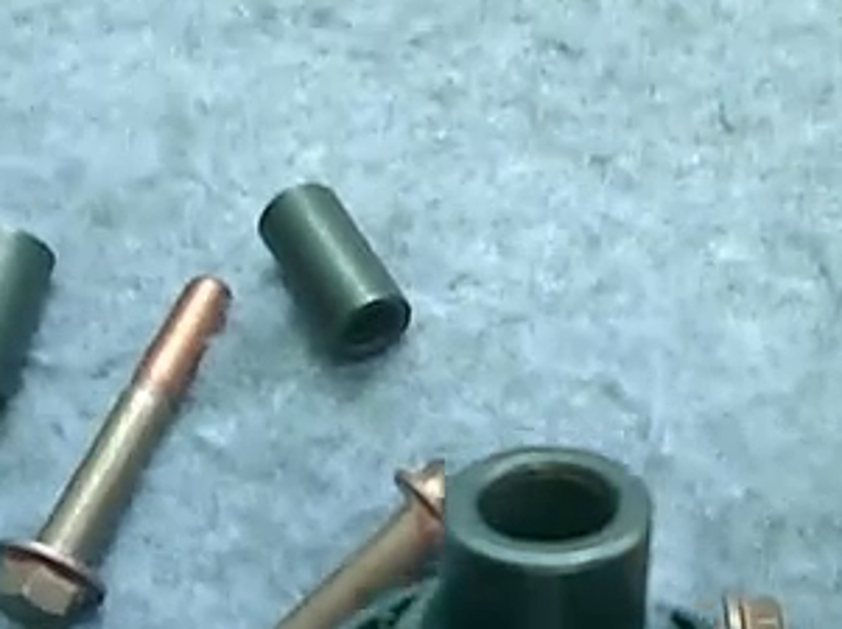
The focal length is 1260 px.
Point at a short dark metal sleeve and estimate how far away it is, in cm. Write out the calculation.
Location: (351, 303)
Edge pixels: (279, 197), (382, 350)
Apparent span = √((382 - 279)² + (350 - 197)²) = 184 px
True span ≈ 3.7 cm
Distance = focal length · true span / apparent span = 1260 · 3.7 / 184 = 25.3 cm
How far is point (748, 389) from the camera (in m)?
0.25
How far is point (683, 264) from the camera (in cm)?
26.5
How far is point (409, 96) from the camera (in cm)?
28.8
